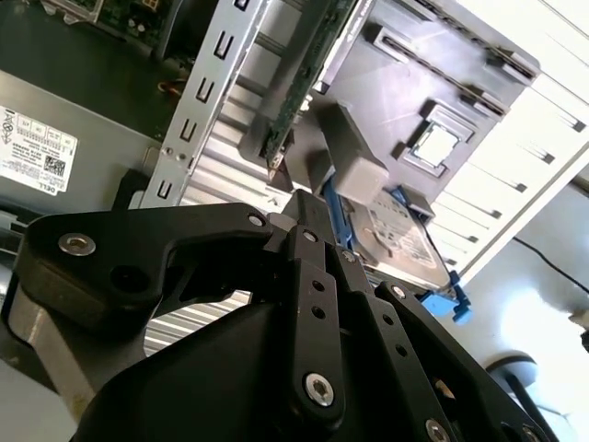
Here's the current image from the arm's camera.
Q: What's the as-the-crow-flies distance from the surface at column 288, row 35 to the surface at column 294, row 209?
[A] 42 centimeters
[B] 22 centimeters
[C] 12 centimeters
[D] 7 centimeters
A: B
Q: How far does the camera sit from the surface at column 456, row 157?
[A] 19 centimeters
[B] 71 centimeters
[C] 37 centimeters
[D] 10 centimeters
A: C
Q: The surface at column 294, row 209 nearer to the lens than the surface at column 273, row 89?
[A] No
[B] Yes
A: B
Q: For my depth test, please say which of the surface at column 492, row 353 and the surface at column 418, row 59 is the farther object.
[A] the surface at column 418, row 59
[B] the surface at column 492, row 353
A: B
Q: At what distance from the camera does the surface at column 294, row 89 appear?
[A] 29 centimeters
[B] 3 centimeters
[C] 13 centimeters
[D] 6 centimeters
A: A
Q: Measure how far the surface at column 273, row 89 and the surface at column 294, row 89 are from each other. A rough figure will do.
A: 5 centimeters.
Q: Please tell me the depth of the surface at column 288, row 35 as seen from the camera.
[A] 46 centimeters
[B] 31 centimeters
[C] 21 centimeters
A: B
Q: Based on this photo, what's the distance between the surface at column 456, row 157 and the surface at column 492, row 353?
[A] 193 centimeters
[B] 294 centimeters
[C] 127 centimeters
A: A
